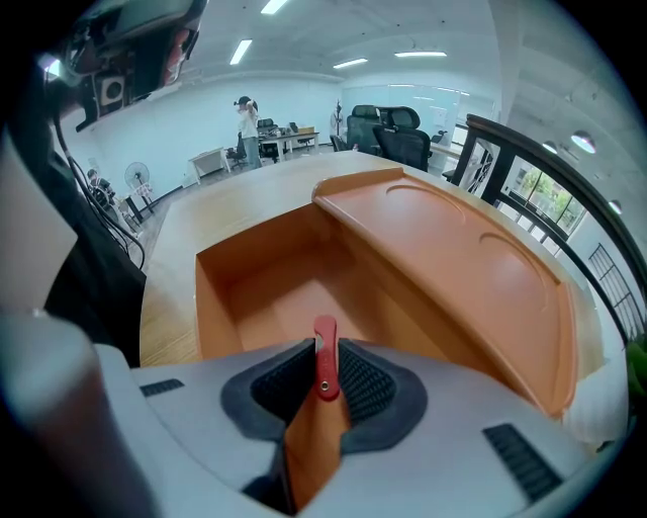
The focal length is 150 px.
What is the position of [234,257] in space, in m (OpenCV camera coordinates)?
(-0.089, -0.004, 0.137)

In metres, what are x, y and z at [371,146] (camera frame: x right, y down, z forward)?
(0.603, -1.494, 1.653)

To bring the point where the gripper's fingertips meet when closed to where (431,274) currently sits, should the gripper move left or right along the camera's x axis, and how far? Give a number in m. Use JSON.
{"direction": "right", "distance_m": 0.074}

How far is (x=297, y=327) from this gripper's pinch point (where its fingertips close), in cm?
2.7

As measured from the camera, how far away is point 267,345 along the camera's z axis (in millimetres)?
117

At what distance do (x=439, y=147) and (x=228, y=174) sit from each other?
13.994 feet

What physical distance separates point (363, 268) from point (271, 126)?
3525mm

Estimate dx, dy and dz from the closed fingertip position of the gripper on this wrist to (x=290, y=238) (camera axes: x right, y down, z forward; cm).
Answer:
(-3.0, -7.8, 5.5)

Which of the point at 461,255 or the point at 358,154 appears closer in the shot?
the point at 461,255

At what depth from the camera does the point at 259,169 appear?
1.625 ft

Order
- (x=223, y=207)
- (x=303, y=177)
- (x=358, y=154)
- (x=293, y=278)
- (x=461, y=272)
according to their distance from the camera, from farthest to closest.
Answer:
(x=358, y=154), (x=303, y=177), (x=223, y=207), (x=293, y=278), (x=461, y=272)

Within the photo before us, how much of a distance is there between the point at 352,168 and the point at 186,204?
525 millimetres

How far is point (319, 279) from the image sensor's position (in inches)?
6.23

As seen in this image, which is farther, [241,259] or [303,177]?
[303,177]

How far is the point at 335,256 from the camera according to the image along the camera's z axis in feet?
0.583

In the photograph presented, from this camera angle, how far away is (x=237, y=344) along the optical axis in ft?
0.353

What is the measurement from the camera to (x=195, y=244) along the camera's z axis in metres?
0.216

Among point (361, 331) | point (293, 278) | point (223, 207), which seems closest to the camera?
point (361, 331)

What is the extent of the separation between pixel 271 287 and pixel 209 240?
0.167 metres

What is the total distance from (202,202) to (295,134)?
101.34 inches

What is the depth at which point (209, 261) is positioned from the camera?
123 millimetres

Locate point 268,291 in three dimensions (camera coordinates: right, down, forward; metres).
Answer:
(-0.058, 0.031, 0.149)

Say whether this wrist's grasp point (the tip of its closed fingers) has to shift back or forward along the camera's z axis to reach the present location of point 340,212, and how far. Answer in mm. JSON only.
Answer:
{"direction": "forward", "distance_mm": 24}

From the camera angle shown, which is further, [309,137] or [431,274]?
[309,137]

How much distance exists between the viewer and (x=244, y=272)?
0.152 metres

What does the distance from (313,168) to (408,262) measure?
487mm

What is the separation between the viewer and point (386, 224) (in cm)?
11.8
